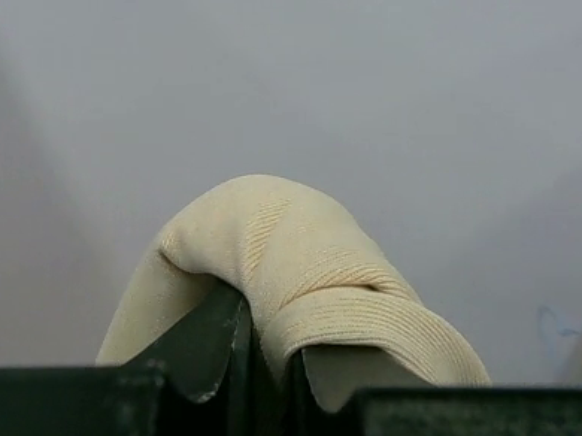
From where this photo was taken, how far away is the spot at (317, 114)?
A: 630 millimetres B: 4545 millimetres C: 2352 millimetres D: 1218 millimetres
A
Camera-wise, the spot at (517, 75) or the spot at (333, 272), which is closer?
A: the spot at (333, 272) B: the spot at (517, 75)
A
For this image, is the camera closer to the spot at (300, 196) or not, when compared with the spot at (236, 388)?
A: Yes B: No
B
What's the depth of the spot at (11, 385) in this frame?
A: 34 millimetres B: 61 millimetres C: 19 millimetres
A
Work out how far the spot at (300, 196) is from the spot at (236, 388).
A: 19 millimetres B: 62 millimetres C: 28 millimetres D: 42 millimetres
B
